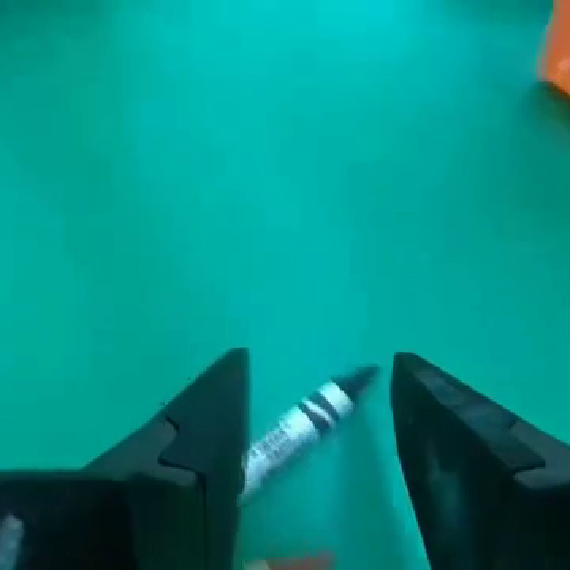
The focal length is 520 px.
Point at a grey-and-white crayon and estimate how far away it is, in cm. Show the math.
Pixel: (304, 426)
Edge pixels: (288, 410), (316, 444)
Size in pixels = √((316 - 288)² + (444 - 410)²) = 44 px
Actual size ≈ 1.0 cm
Depth = focal length × actual size / size in pixels = 520 × 1.0 / 44 = 11.8 cm
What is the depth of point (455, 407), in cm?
7.7
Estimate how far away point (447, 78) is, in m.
0.195
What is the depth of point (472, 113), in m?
0.185
